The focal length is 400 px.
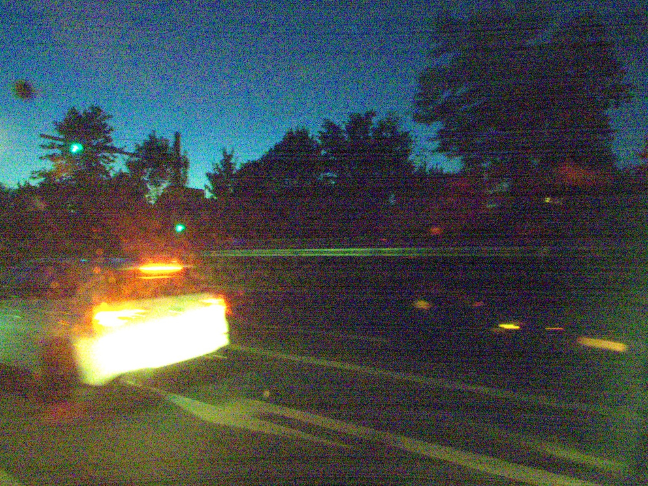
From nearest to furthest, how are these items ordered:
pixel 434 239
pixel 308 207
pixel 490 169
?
pixel 434 239 < pixel 490 169 < pixel 308 207

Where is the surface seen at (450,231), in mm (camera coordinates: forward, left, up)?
(17036, -5424, 478)

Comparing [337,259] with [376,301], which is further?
[337,259]

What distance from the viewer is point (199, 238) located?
83.4ft

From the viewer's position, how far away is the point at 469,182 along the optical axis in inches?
670

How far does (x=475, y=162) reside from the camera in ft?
59.4

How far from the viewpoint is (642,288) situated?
1066cm

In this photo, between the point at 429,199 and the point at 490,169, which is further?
the point at 429,199

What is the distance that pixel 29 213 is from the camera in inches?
1541

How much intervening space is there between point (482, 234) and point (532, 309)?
3293 mm

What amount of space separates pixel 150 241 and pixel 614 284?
26.7 meters

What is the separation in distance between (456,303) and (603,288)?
3.92 meters

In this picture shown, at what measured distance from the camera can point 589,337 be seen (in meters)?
7.44

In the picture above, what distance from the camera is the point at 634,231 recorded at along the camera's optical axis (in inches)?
445

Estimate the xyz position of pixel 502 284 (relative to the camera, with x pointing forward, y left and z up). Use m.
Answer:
(12.34, -5.55, -1.24)

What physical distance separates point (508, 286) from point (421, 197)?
2673 cm

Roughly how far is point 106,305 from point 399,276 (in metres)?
11.7

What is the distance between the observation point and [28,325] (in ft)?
13.9

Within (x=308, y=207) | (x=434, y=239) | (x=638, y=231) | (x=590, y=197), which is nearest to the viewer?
(x=638, y=231)

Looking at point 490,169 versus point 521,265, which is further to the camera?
point 490,169

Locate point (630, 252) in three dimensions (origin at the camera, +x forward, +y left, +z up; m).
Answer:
(11.29, -8.73, -0.28)

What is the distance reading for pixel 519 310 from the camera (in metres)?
11.0

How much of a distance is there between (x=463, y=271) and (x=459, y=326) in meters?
5.53
